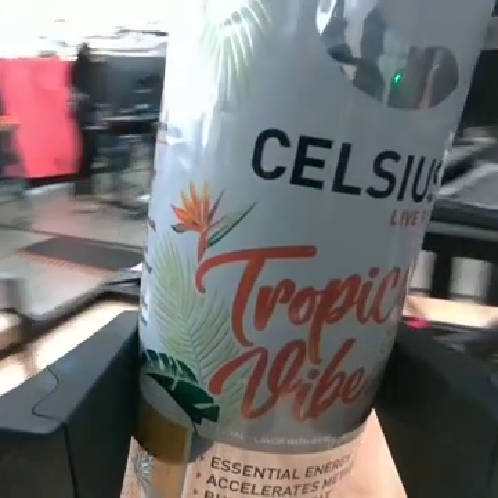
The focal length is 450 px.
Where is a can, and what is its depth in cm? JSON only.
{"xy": [314, 90], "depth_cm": 6.3}
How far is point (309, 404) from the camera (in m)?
0.078
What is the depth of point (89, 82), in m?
3.889
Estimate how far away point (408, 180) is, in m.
0.070
